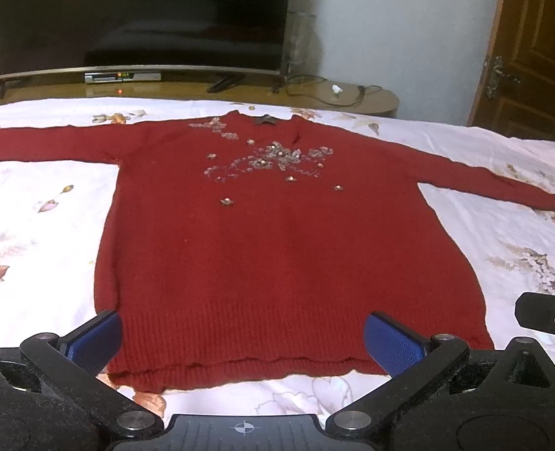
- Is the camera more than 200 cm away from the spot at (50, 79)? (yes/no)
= no
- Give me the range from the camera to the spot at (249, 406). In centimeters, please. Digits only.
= 23.6
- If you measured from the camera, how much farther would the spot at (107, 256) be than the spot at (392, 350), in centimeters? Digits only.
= 20.1
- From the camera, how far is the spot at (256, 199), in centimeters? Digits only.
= 45.2
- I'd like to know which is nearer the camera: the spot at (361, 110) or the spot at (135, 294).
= spot at (135, 294)
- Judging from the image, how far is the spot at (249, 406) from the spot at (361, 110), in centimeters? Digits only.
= 107.6
